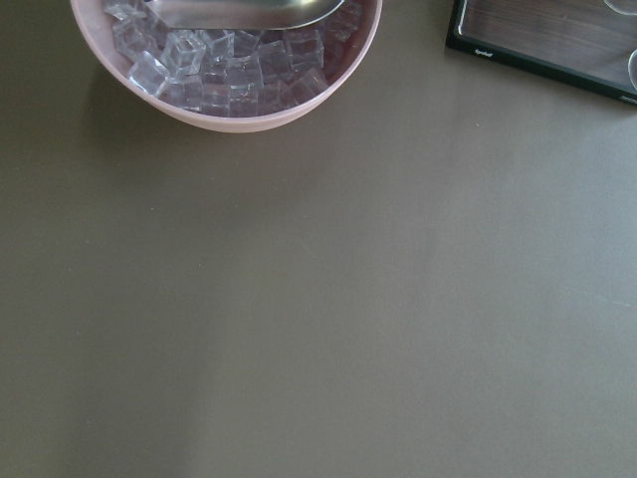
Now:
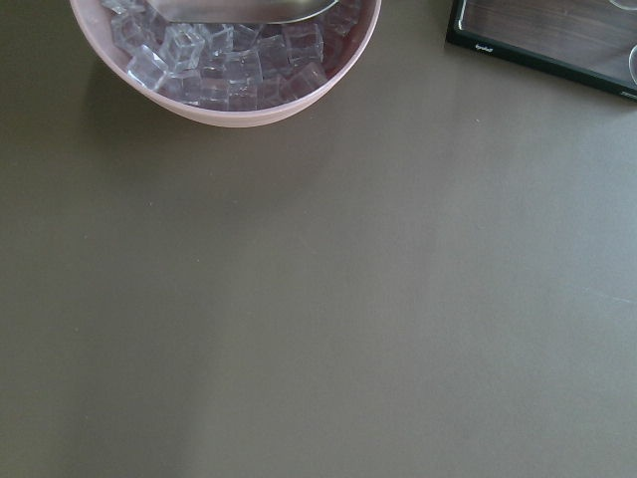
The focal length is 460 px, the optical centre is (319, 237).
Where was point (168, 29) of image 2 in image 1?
[170, 35]
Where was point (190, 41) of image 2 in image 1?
[191, 47]
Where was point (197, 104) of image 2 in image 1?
[198, 109]
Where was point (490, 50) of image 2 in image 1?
[489, 55]
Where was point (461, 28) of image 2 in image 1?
[461, 33]
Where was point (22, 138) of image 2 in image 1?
[24, 143]
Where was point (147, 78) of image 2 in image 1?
[149, 84]
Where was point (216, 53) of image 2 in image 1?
[217, 58]
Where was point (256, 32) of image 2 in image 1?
[257, 38]
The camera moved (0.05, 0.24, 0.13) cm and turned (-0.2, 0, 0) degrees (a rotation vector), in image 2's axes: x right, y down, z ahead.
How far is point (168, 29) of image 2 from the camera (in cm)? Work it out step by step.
Match in image 1: (170, 35)
Lens distortion: small
With the camera's turn undone = (170, 35) rotated by (0.2, 0, 0) degrees = (170, 33)
Disparity in y = 33 - 29 = 4 px, too small to triangulate
Depth ≈ 31.5 cm
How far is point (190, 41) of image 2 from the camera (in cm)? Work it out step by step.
Match in image 1: (191, 47)
Lens distortion: small
With the camera's turn undone = (191, 47) rotated by (0.2, 0, 0) degrees = (191, 45)
Disparity in y = 45 - 41 = 4 px, too small to triangulate
Depth ≈ 31.7 cm
